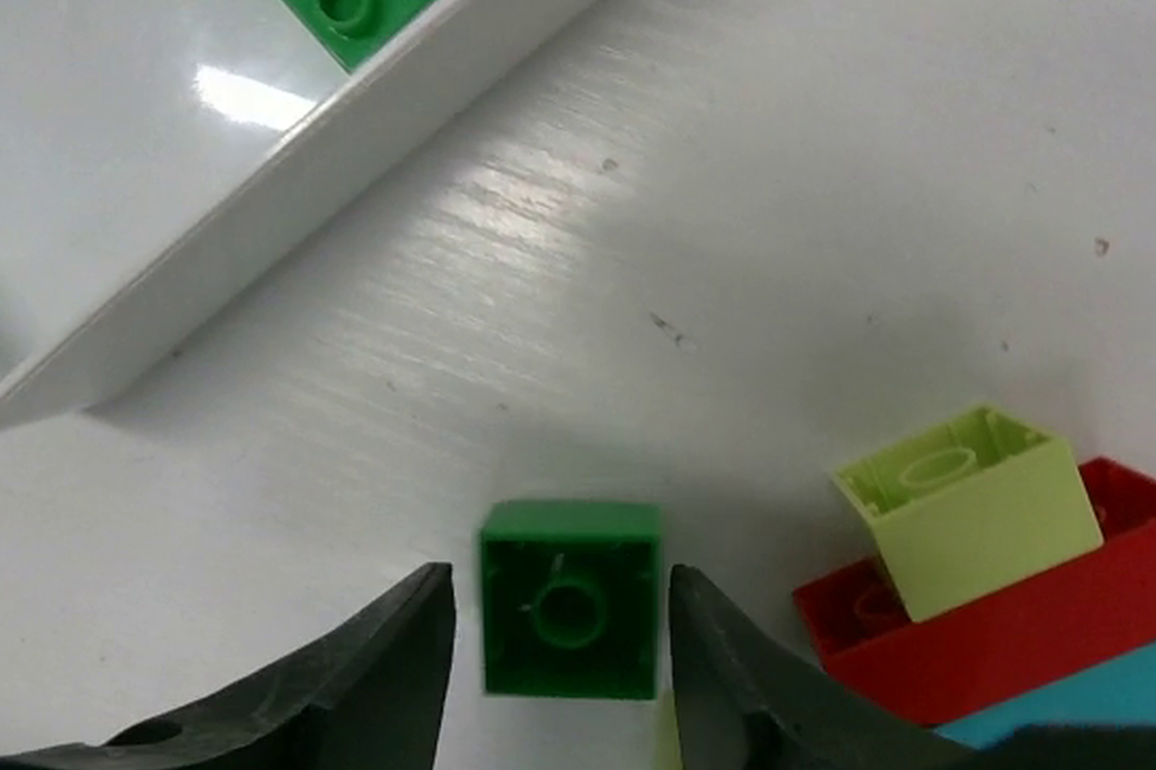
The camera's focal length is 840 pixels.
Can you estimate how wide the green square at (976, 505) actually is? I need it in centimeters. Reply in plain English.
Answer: Close to 3 centimetres.
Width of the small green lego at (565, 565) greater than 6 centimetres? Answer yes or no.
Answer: No
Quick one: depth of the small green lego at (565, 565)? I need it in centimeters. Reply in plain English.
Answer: It's 14 centimetres away.
